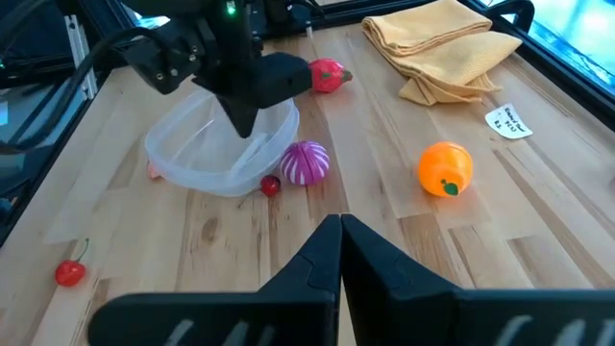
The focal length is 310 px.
Tearing strips off a print of this image starting at its bottom, which of the orange fruit located at 445,163 or the red fruit located at 330,73 is torn away first? the orange fruit
After releasing the orange fruit located at 445,163, which way in the camera image should the wrist move to get to the red fruit located at 330,73, left or right? left
With x increasing toward the image's left edge, which of the magenta striped fruit located at 304,164 or the orange fruit located at 445,163 has the larger x? the magenta striped fruit
Measuring distance in pixels from the image's bottom edge, which of the magenta striped fruit located at 304,164 or the red fruit located at 330,73 is closer? the magenta striped fruit
